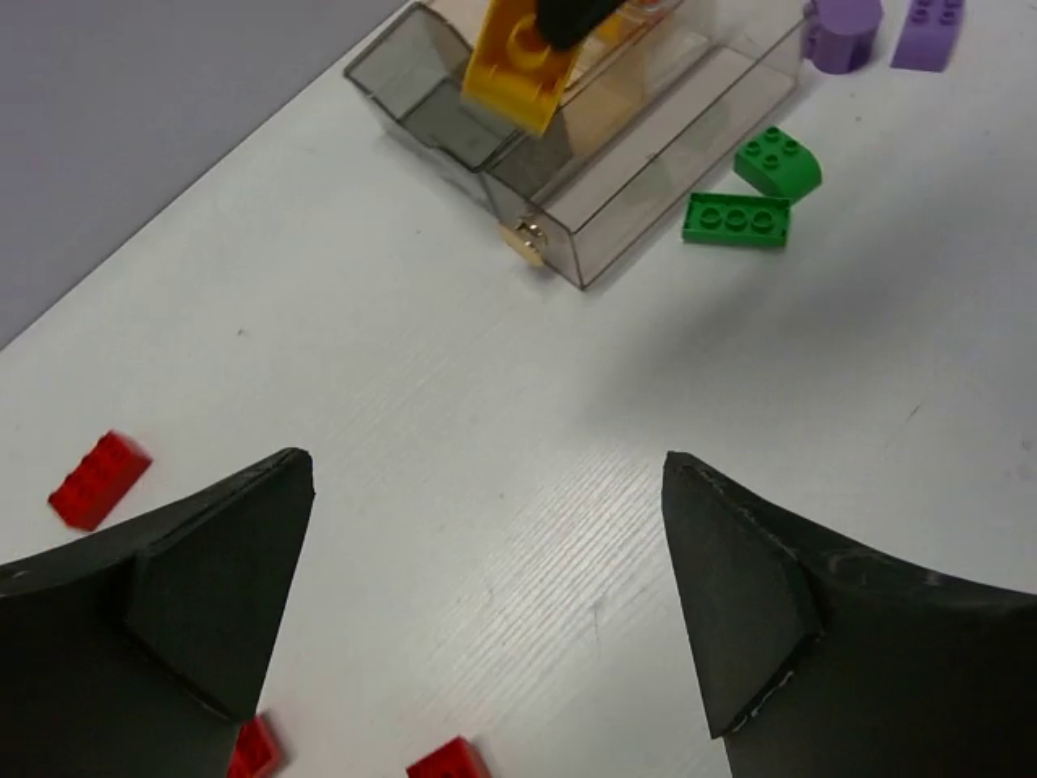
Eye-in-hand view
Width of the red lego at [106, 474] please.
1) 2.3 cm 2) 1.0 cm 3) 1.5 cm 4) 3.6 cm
4
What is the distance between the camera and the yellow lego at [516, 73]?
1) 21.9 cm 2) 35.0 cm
1
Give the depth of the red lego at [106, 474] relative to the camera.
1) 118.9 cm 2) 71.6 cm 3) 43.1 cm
3
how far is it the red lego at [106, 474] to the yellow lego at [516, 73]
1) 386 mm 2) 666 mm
1
